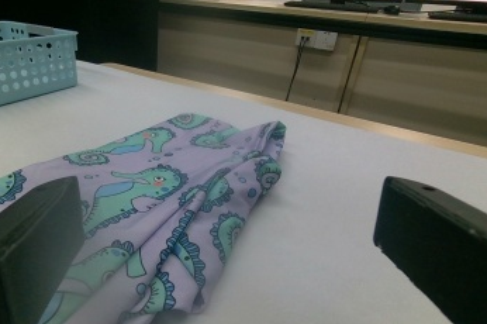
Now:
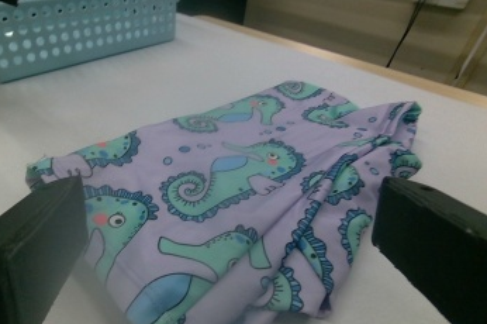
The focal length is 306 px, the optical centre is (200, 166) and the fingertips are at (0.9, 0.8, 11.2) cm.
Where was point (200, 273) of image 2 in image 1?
[73, 289]
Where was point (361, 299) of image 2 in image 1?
[233, 290]
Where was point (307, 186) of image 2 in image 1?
[184, 199]
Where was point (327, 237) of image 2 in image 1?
[200, 240]
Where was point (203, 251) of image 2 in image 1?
[78, 269]
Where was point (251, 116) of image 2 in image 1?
[143, 146]
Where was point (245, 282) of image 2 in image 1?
[121, 291]
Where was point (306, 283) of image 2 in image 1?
[179, 283]
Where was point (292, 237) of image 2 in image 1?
[166, 244]
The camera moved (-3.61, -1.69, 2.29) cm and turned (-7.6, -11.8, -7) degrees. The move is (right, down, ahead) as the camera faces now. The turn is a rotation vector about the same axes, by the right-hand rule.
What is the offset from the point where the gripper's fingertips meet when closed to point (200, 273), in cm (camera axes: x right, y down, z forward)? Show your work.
Same point in image 1: (73, 289)
Lens distortion: small
Corrected for the turn = (73, 289) rotated by (7.6, 11.8, 7) degrees = (135, 227)
Parallax in x = 135 - 200 = -65 px
Pixels from centre = 135 - 200 = -65 px
Depth = (focal length * move right - pixels from centre * move ahead) / parallax = (306 * (-3.61) - (-65) * 2.29) / (-65) = (-1104.66 - (-148.85)) / (-65) = -955.81 / (-65) = 14.7 cm
Right of the camera = (x - centre x) * depth / focal length = (200 - 200) * 14.7 / 306 = 0.0 cm
Down from the camera = (y - centre y) * depth / focal length = (273 - 166) * 14.7 / 306 = 5.1 cm
Offset = (right, down, depth) - fingertips = (0.0, 5.1, 14.7) - (0.9, 0.8, 11.2) = (-0.9, 4.3, 3.5) cm
Between the fingers? no
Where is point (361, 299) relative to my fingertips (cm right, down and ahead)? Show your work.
Same point in image 1: (233, 290)
Lens distortion: small
Corrected for the turn = (233, 290) rotated by (7.6, 11.8, 7) degrees = (283, 256)
Parallax in x = 283 - 361 = -78 px
Pixels from centre = 283 - 200 = 83 px
Depth = (focal length * move right - pixels from centre * move ahead) / parallax = (306 * (-3.61) - 83 * 2.29) / (-78) = (-1104.66 - 190.07) / (-78) = -1294.73 / (-78) = 16.6 cm
Right of the camera = (x - centre x) * depth / focal length = (361 - 200) * 16.6 / 306 = 8.7 cm
Down from the camera = (y - centre y) * depth / focal length = (299 - 166) * 16.6 / 306 = 7.2 cm
Offset = (right, down, depth) - fingertips = (8.7, 7.2, 16.6) - (0.9, 0.8, 11.2) = (7.8, 6.4, 5.4) cm
Between the fingers? no
